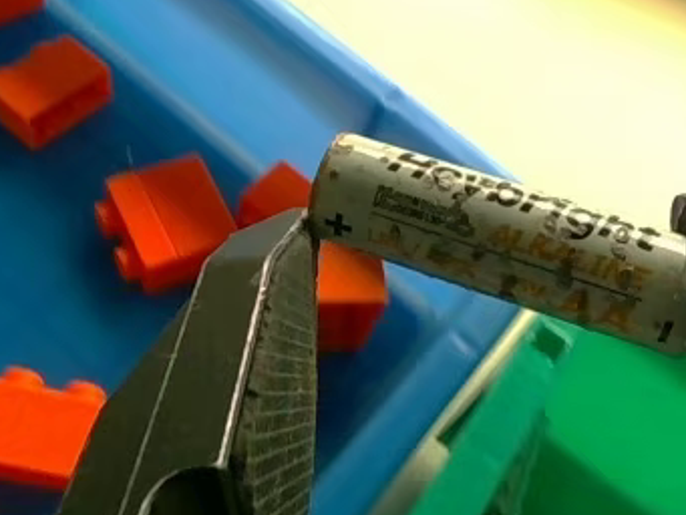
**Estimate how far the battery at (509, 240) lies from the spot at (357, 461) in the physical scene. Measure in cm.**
7.9 cm

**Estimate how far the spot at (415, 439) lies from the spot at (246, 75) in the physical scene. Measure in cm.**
12.8 cm

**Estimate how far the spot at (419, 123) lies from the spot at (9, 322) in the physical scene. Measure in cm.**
11.9 cm

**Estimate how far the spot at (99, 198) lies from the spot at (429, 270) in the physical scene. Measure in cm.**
16.5 cm

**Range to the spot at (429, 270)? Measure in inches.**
3.9 in

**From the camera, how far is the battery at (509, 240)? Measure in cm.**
9.2 cm

